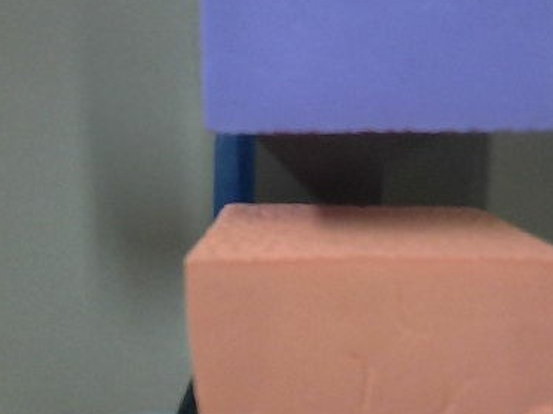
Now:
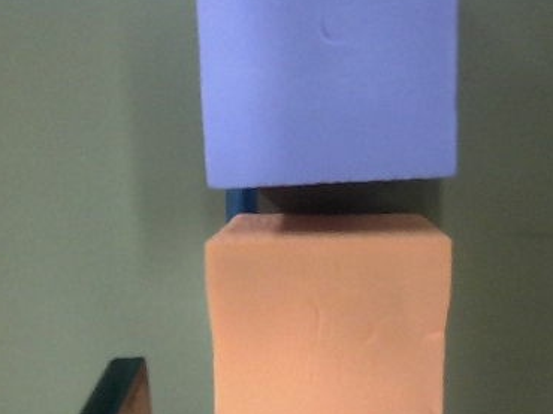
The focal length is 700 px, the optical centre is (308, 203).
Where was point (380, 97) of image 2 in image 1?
[460, 10]
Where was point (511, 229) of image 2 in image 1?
out of view
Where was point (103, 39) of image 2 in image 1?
out of view
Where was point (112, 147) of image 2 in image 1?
[69, 74]
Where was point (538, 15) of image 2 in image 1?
out of view
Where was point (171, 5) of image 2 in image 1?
out of view
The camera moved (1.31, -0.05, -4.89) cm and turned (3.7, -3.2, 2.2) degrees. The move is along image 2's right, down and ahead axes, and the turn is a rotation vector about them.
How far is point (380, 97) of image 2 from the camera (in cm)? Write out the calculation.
In image 1: (460, 10)
Lens distortion: small
Without the rotation = (460, 10) rotated by (-3.7, 3.2, -2.2) degrees = (492, 49)
Disparity in x = 492 − 380 = 112 px
Pixels from centre = 492 − 308 = 184 px
Depth = (focal length × move right − pixels from centre × move ahead) ÷ disparity = (700 × 1.31 − 184 × (-4.89)) ÷ 112 = (917 − (-899.76)) ÷ 112 = 1816.76 ÷ 112 = 16.2 cm
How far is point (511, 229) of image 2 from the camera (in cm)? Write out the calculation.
In image 1: out of view, so can't triangulate
Depth by eye ≈ 22.6 cm
